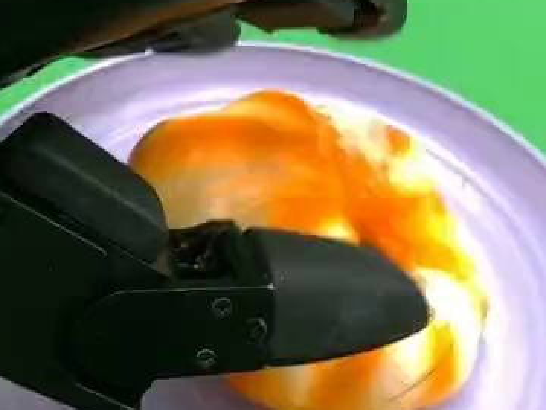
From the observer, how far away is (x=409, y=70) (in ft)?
0.95

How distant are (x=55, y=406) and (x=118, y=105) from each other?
120 millimetres

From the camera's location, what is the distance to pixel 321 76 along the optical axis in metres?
0.24

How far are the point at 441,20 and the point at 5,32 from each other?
319 millimetres

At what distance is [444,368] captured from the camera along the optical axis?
0.14m

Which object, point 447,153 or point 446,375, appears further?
point 447,153

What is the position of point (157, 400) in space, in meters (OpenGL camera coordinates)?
(-0.028, -0.047, -0.151)

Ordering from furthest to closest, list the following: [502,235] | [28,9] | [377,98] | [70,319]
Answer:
1. [377,98]
2. [502,235]
3. [70,319]
4. [28,9]

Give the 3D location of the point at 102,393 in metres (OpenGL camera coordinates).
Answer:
(-0.026, -0.028, -0.094)

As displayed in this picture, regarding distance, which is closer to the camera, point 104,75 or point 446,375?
point 446,375

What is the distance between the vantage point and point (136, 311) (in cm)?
9.0

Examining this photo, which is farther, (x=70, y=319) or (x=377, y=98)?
(x=377, y=98)

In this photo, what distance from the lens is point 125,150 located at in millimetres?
218

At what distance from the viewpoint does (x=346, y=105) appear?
244 millimetres

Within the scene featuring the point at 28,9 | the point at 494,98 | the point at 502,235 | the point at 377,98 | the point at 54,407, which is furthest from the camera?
the point at 494,98

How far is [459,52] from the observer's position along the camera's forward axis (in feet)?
1.02

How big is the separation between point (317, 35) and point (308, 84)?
72 millimetres

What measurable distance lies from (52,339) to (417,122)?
0.18 m

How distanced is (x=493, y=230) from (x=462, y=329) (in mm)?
65

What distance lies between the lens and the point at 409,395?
0.14m

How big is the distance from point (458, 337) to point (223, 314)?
0.08 meters

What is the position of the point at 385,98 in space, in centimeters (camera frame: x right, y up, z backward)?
(4.5, 4.3, -24.0)

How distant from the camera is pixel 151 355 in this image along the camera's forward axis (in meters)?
0.09
